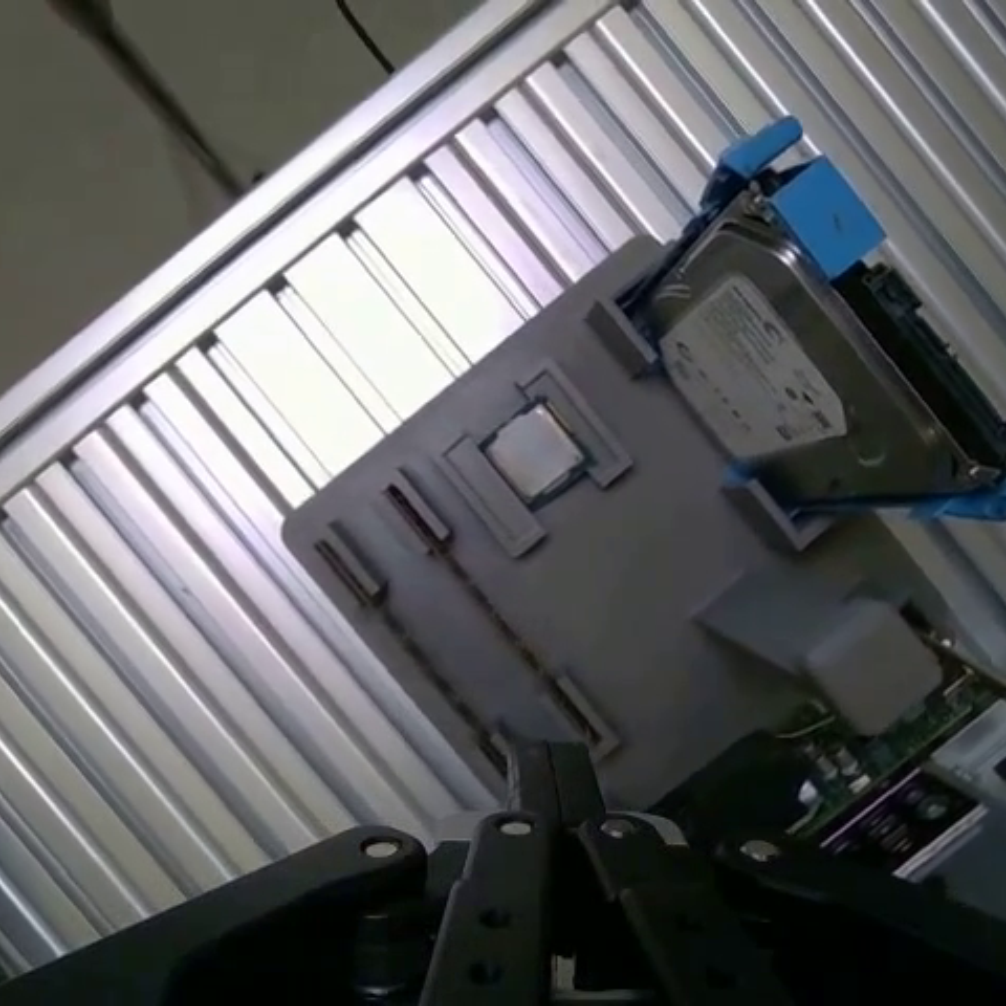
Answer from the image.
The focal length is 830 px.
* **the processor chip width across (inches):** 1.3
